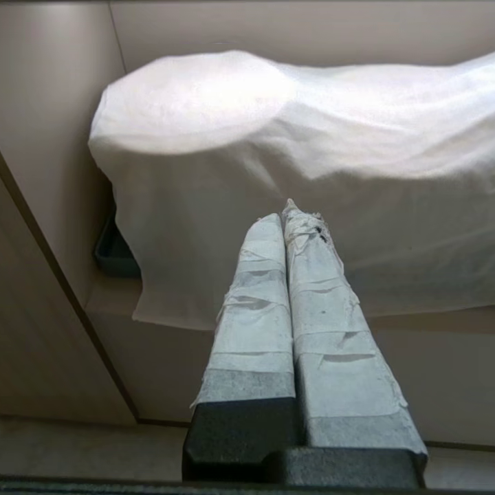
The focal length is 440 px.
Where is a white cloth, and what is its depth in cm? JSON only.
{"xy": [488, 169], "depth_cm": 46.7}
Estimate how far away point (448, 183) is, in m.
0.471
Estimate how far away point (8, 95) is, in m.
0.412
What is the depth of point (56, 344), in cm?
64.0
